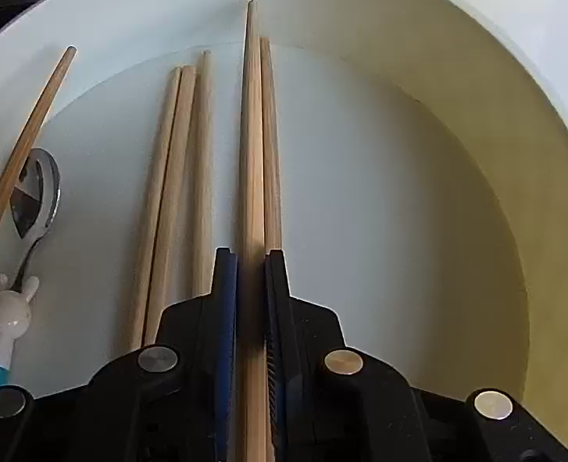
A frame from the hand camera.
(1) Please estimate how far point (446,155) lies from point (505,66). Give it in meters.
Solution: roughly 0.053 meters
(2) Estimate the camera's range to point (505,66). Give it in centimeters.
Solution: roughly 12.3 centimeters
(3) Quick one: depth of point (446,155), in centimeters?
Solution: roughly 17.3 centimeters
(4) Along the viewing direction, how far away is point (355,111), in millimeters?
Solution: roughly 187 millimeters
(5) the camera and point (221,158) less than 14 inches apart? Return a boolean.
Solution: true
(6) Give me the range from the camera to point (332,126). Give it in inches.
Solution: roughly 7.4 inches
